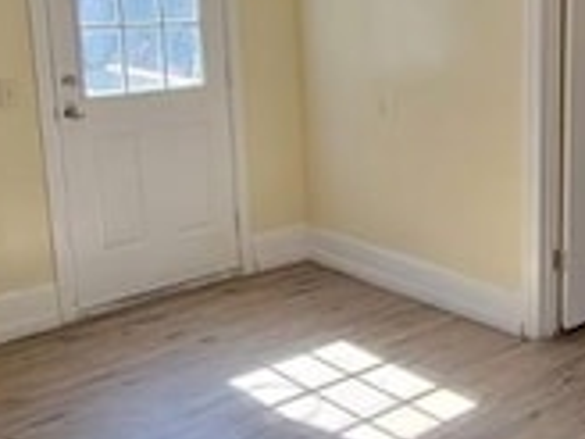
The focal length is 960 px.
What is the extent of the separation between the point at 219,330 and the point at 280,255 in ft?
2.86

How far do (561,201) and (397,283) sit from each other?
109cm

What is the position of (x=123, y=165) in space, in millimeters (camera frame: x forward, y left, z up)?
(4700, 698, 253)

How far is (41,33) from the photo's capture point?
4.35 m

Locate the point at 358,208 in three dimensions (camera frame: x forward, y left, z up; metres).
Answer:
(4.93, -0.35, 0.05)

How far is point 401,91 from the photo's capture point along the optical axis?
448cm

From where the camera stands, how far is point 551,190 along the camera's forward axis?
3.88 metres

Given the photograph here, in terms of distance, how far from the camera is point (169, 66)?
4.72m

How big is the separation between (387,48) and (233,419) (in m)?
1.83

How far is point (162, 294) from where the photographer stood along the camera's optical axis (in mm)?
4936

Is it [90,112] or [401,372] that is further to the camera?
[90,112]

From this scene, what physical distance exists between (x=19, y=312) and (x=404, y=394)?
1783mm

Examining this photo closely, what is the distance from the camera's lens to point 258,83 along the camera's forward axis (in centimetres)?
499

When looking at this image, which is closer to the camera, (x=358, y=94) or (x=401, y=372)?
(x=401, y=372)

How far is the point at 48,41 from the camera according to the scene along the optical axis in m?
4.37

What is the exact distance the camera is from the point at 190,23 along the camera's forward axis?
4.73 m

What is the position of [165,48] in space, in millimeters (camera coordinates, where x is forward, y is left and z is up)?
(4687, 531, 792)

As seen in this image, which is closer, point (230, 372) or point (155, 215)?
point (230, 372)

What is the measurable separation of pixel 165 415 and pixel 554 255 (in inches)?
63.0

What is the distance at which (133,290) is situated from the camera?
4.88 m

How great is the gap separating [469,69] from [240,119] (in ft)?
4.35
